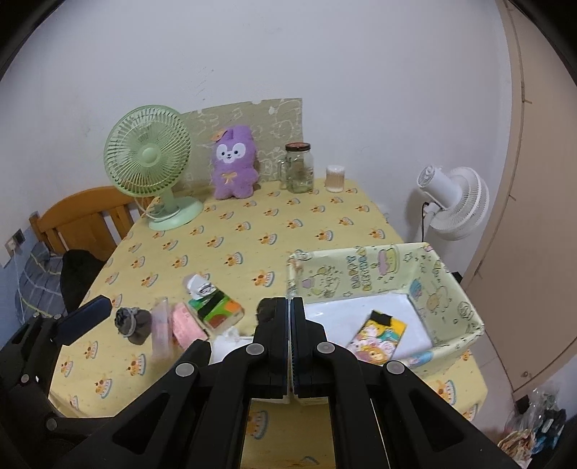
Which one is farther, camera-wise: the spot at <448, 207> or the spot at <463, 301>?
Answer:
spot at <448, 207>
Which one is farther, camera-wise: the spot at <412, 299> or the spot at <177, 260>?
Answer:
spot at <177, 260>
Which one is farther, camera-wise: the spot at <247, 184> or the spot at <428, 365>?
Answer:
spot at <247, 184>
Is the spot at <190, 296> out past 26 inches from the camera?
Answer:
no
